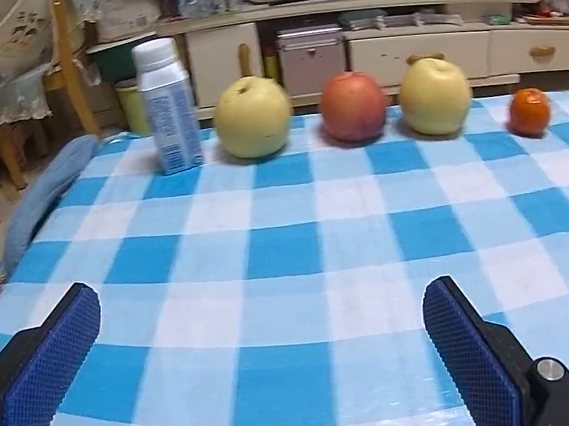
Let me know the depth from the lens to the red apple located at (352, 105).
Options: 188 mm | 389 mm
389 mm
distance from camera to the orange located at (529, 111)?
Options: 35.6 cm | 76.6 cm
35.6 cm
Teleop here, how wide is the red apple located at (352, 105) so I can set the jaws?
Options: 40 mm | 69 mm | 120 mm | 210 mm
69 mm
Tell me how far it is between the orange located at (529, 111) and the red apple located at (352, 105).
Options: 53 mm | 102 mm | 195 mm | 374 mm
195 mm
